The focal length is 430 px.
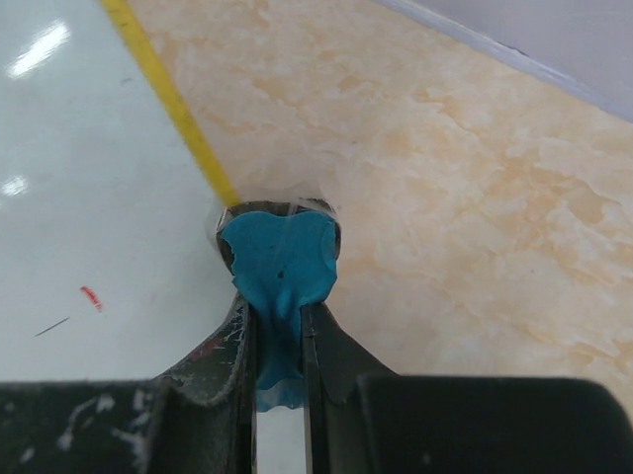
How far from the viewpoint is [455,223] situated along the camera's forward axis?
0.998 ft

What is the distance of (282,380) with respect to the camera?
4.72 inches

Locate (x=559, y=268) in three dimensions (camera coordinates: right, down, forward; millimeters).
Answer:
(160, 21, 286)

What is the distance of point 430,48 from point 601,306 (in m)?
0.24

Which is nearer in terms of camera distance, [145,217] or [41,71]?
[145,217]

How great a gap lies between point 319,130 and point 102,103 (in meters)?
0.20

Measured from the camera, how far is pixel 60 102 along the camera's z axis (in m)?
0.37

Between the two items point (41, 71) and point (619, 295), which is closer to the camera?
point (619, 295)

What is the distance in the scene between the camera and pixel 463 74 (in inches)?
13.93

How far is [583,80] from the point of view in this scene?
0.33 metres

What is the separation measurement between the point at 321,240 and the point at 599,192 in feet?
0.89

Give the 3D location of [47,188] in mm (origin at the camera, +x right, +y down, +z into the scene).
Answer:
(-222, -40, 342)

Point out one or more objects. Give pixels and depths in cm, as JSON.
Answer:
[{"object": "whiteboard", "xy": [9, 197], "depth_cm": 34.1}, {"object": "blue eraser cloth", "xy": [281, 261], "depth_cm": 11.9}]

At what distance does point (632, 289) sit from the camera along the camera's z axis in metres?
0.28

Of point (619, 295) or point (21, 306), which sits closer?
point (619, 295)

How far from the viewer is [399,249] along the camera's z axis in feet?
0.99

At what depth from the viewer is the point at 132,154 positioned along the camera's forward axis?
0.35 meters

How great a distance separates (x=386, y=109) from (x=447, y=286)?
15.2cm
